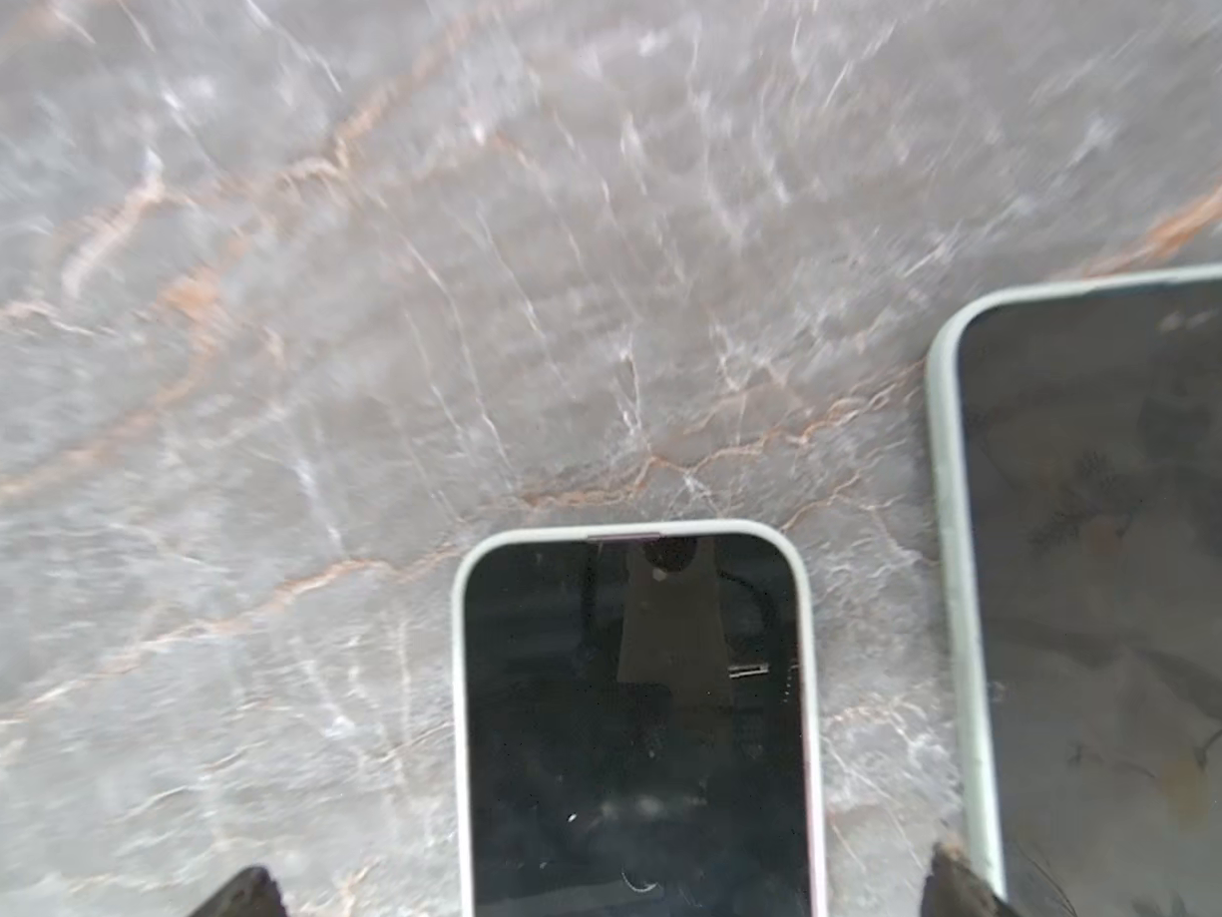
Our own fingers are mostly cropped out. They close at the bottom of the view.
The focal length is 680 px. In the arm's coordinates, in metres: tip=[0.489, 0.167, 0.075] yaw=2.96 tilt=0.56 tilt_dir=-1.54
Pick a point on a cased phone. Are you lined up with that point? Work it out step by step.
Cased phone: at (639, 756)
Going straight down, the gripper lands at: (619, 797)
Error right in the picture ≈ 0.005 m
Error up in the picture ≈ 0.008 m
Picture right, in the arm's axes = (cos(yaw), sin(yaw)) = (cos(2.96), sin(2.96)) = (-0.984, 0.181)
Picture up, in the arm's axes = (-sin(yaw), cos(yaw)) = (-0.181, -0.984)
Move = error right × picture right + error up × picture up = 0.005 × (-0.984, 0.181) + 0.008 × (-0.181, -0.984) = (-0.006, -0.007) m
Goal = tip + move = (0.489, 0.167) + (-0.006, -0.007) = (0.483, 0.160) m
Distance to move = √((-0.006)² + (-0.007)²) = 0.009 m
Lined up (within 0.02 m)? 0.009 < 0.02, so yes
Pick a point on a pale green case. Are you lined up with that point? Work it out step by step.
Pale green case: at (1168, 662)
Going straight down, the gripper lands at: (619, 797)
Error right in the picture ≈ 0.108 m
Error up in the picture ≈ 0.027 m
Picture right, in the arm's axes = (cos(yaw), sin(yaw)) = (cos(2.96), sin(2.96)) = (-0.984, 0.181)
Picture up, in the arm's axes = (-sin(yaw), cos(yaw)) = (-0.181, -0.984)
Move = error right × picture right + error up × picture up = 0.108 × (-0.984, 0.181) + 0.027 × (-0.181, -0.984) = (-0.111, -0.007) m
Goal = tip + move = (0.489, 0.167) + (-0.111, -0.007) = (0.378, 0.160) m
Distance to move = √((-0.111)² + (-0.007)²) = 0.111 m
Lined up (within 0.02 m)? 0.111 ≥ 0.02, so no
